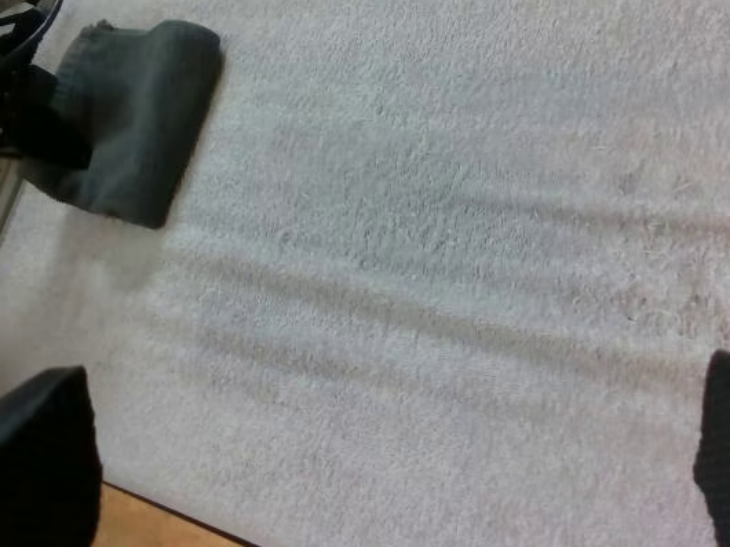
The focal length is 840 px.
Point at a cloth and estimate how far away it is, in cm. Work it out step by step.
Location: (135, 88)
Edges: (89, 210), (157, 25)
Size in pixels = √((157 − 89)² + (210 − 25)²) = 197 px
Actual size ≈ 14.0 cm
Distance = focal length × actual size ÷ size in pixels = 840 × 14.0 ÷ 197 = 59.7 cm
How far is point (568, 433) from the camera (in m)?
0.360
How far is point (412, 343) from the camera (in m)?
0.422
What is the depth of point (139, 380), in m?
0.531
